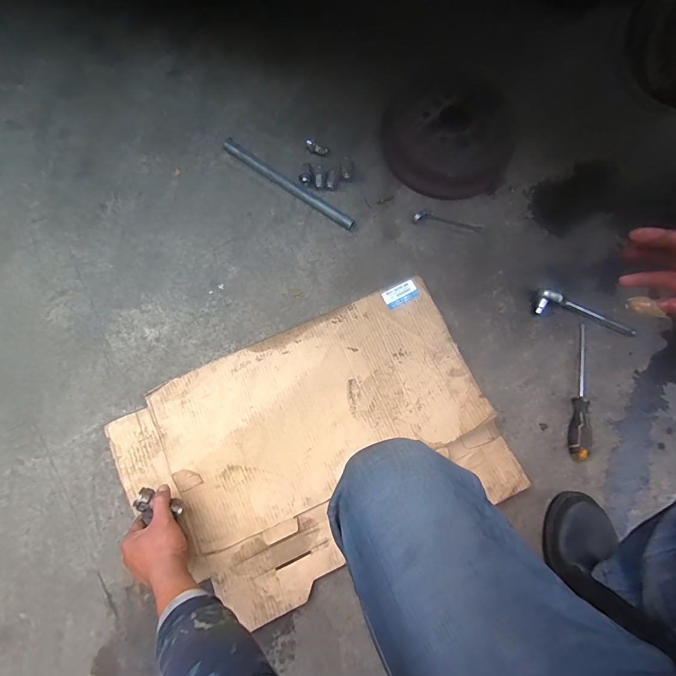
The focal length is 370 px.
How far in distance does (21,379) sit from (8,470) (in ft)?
0.511

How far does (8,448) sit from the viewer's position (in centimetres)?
63.6

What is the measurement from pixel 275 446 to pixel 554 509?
48.9cm

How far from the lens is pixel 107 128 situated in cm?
78.2

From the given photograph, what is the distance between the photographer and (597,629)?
30.9cm

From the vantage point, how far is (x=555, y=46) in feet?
2.421

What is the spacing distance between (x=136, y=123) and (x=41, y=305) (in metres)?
0.428

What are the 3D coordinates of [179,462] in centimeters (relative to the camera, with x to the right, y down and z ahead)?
(-26.9, 21.1, 62.1)

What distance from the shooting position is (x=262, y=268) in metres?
0.719

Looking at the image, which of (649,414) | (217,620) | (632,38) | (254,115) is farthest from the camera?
(254,115)

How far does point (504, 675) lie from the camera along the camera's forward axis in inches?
10.61

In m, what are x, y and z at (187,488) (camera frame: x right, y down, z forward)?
(-0.251, 0.251, 0.611)

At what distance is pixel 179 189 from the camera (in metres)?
0.748

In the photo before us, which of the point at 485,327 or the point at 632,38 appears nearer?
the point at 632,38

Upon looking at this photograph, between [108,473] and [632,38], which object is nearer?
[632,38]

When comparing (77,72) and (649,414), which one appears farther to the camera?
(77,72)

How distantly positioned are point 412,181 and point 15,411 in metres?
0.876

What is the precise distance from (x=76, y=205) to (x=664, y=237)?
960 millimetres

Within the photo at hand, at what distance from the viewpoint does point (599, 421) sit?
2.193 ft

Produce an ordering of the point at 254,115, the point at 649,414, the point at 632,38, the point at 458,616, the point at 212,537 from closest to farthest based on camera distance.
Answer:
the point at 458,616
the point at 632,38
the point at 212,537
the point at 649,414
the point at 254,115

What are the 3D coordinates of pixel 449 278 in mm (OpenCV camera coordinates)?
(222, -118, 727)

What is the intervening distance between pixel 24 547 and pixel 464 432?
2.495 feet

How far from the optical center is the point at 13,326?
685 millimetres
